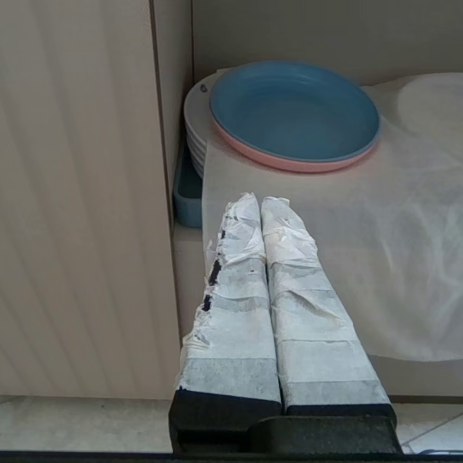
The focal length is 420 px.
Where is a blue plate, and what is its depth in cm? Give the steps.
Pixel: (288, 107)
Edge pixels: (210, 104), (378, 119)
Apparent size = √((378 - 210)² + (119 - 104)²) = 169 px
Physical size ≈ 19.1 cm
Depth = focal length · physical size / apparent size = 420 · 19.1 / 169 = 47.5 cm
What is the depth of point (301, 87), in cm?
52.7
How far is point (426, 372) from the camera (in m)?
0.620
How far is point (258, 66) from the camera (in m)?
0.521
